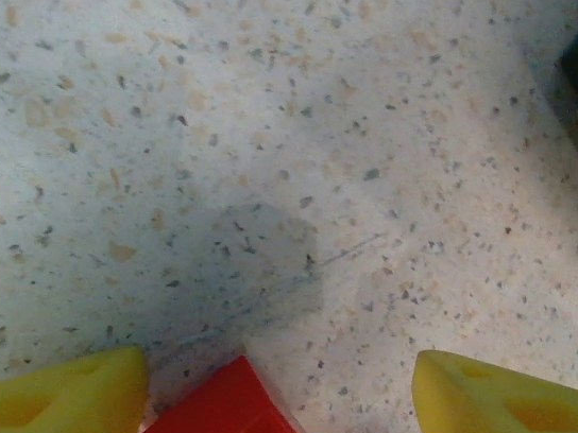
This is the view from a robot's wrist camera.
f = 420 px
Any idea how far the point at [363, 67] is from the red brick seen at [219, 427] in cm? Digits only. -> 8.7
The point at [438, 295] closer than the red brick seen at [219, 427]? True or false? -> False
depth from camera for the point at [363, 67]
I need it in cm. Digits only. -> 9.8
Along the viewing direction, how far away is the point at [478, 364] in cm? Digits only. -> 8.2
